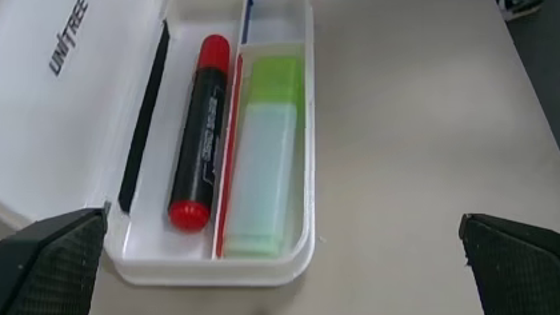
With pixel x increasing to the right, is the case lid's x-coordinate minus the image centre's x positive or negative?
Negative.
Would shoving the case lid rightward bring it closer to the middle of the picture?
Yes.
